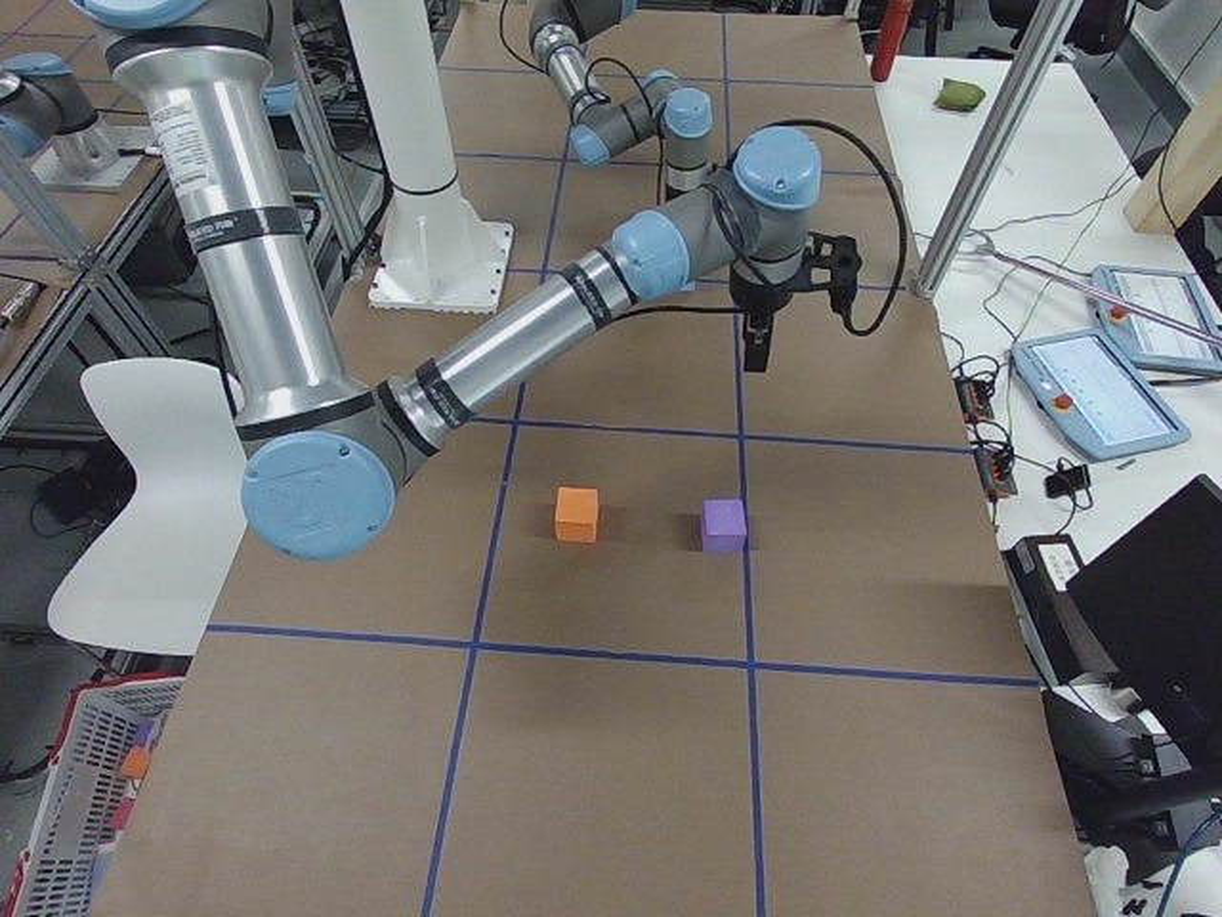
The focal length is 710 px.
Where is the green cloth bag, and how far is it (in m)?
(955, 94), 2.018 m
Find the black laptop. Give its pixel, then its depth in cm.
(1152, 600), 86.9 cm
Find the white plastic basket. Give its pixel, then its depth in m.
(113, 725), 1.667 m
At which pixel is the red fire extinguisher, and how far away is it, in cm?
(892, 27), 200.5 cm
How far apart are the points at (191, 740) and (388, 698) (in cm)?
25.9
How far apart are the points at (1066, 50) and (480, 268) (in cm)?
104.4
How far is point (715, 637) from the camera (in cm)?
102.8
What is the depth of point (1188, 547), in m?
0.803
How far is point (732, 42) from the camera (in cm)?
205.5
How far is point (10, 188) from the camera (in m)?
1.363
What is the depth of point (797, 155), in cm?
60.6
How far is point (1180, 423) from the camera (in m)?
1.360
